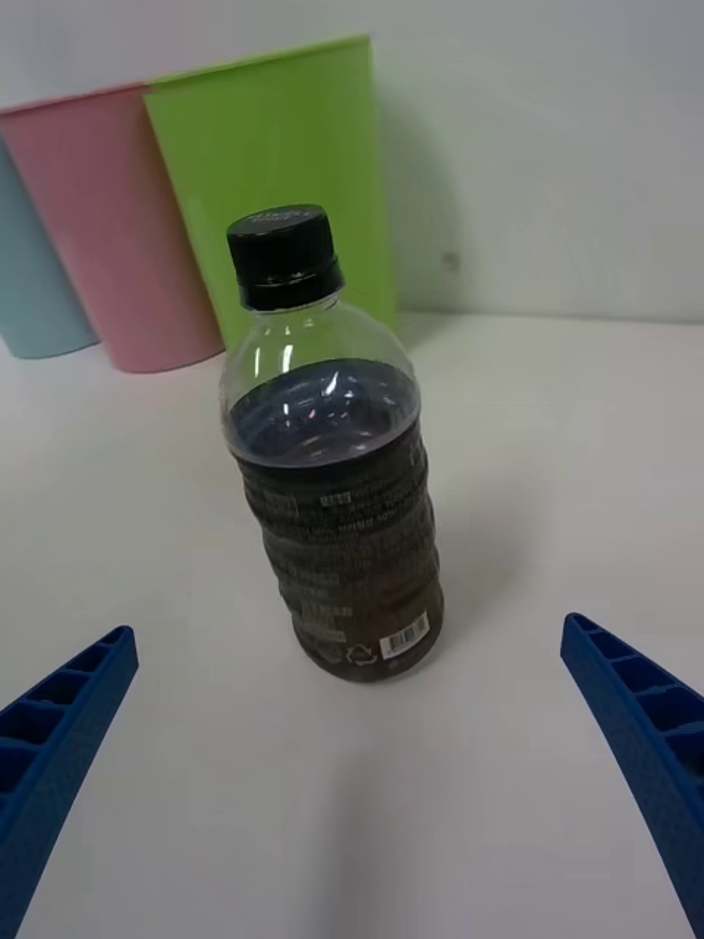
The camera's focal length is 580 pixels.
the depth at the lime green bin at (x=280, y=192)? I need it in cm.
36.8 centimetres
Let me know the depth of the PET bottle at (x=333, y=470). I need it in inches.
7.0 inches
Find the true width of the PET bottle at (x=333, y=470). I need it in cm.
6.3 centimetres
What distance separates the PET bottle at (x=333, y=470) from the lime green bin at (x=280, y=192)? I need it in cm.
26.4 centimetres
